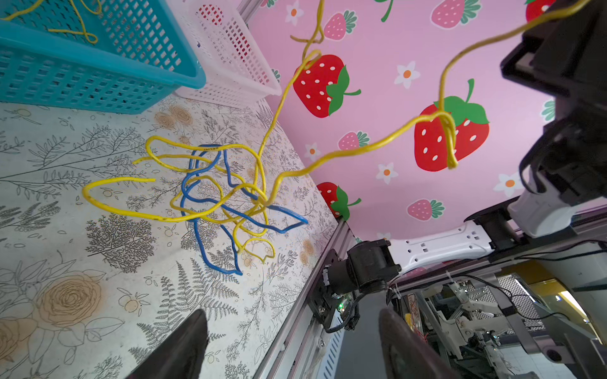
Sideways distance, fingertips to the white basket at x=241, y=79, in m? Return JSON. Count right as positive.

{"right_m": -0.09}

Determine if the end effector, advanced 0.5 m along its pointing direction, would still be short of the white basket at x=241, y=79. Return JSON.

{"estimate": false}

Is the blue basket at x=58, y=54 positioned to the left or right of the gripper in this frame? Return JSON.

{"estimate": "left"}

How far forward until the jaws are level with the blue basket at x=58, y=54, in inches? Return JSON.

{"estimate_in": 5}

